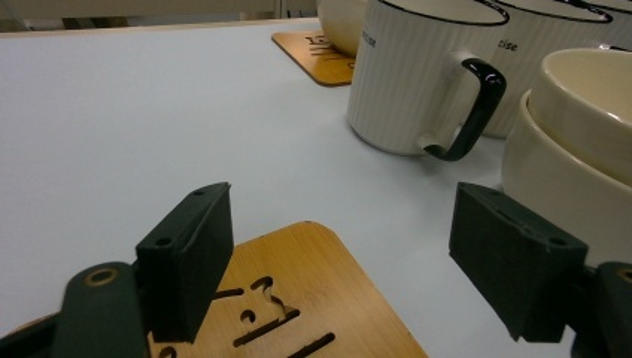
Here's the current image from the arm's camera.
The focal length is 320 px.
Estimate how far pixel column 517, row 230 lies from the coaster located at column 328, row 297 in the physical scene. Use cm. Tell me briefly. It comes to 9.0 centimeters.
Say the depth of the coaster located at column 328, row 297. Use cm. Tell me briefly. Estimated at 14.2 centimeters.
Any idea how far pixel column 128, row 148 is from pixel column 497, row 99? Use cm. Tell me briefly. Best guess: 22.3 centimeters.
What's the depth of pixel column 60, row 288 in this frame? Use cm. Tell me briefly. It's roughly 14.0 centimeters from the lens.
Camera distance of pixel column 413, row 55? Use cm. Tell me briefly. Around 18.9 centimeters.
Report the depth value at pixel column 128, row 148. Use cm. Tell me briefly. Looks like 21.4 centimeters.
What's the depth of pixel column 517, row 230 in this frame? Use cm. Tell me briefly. About 7.2 centimeters.
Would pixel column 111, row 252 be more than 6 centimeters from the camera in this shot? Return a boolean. True
